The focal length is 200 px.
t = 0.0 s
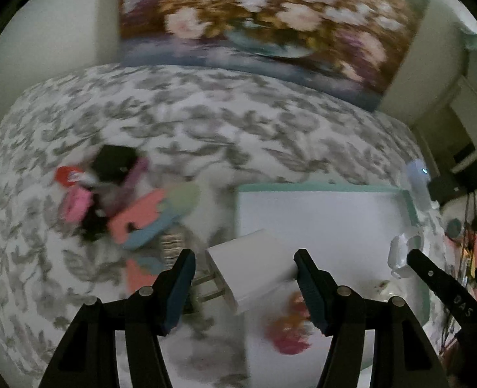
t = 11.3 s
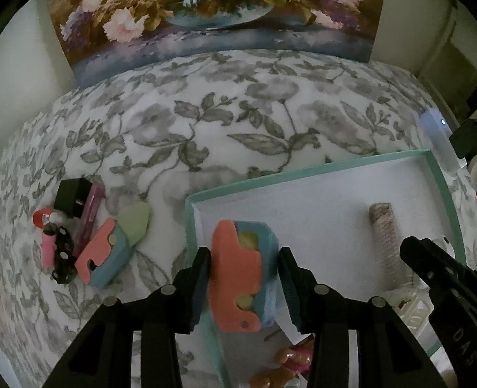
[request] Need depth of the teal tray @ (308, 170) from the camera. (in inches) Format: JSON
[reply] {"answer_in": 6.1}
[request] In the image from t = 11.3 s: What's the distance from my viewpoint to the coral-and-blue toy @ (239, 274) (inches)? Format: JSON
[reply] {"answer_in": 4.0}
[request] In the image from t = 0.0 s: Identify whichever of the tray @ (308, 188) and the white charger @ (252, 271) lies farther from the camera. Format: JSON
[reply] {"answer": "tray"}
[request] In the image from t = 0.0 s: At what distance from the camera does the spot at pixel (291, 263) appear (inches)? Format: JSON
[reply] {"answer_in": 4.0}
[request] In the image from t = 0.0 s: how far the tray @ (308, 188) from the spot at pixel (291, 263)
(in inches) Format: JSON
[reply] {"answer_in": 5.2}
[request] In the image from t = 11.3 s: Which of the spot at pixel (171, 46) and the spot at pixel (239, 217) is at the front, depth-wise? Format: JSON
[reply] {"answer": "spot at pixel (239, 217)"}
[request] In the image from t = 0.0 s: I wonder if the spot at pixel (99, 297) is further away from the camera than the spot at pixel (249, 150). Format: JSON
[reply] {"answer": false}
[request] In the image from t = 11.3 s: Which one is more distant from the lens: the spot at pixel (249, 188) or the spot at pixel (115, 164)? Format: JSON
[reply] {"answer": "spot at pixel (115, 164)"}
